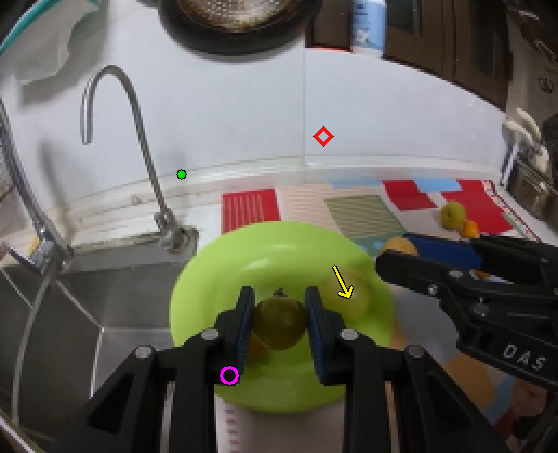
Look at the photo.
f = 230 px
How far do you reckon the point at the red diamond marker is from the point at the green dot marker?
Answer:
25.1 cm
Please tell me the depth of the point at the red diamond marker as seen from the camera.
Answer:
35.9 cm
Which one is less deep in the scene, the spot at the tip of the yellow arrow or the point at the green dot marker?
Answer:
the spot at the tip of the yellow arrow
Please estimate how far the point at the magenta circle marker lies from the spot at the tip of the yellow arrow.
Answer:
14.0 cm
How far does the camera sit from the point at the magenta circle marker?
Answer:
6.3 cm
